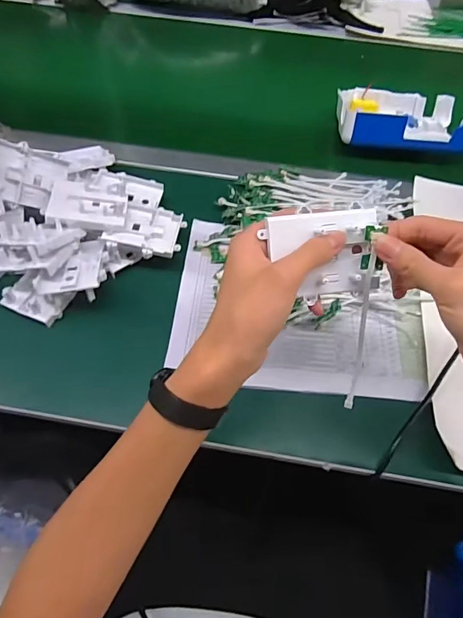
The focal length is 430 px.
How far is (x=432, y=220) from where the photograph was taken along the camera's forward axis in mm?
282

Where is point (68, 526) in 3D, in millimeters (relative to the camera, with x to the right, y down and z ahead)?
(-107, 142, 301)

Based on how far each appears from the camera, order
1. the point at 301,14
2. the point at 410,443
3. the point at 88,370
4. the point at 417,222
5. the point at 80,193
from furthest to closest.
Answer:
the point at 301,14, the point at 88,370, the point at 80,193, the point at 410,443, the point at 417,222

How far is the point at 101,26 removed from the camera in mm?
861

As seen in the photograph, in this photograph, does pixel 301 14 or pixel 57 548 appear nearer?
pixel 57 548

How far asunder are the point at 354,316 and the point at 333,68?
629mm

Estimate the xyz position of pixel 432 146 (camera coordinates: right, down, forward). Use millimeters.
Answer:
(282, -227, 564)

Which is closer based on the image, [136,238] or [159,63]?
[136,238]

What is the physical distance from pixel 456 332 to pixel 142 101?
0.96m

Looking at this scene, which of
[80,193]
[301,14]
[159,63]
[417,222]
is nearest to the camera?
[417,222]

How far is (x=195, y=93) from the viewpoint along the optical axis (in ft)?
3.18

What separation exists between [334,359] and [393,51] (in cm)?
69.9

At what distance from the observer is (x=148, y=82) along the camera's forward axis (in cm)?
96.0

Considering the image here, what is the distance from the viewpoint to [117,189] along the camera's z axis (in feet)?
1.57

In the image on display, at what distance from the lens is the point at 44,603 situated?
11.72 inches

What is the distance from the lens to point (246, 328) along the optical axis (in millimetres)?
272

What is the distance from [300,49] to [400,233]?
0.71 m

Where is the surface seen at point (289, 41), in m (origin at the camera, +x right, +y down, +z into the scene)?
(0.117, -0.541, 0.814)

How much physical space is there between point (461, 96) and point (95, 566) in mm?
1092

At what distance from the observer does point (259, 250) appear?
0.30m

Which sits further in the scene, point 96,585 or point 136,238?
point 136,238

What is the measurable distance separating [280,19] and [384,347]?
708 millimetres

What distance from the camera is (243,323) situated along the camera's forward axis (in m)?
0.27
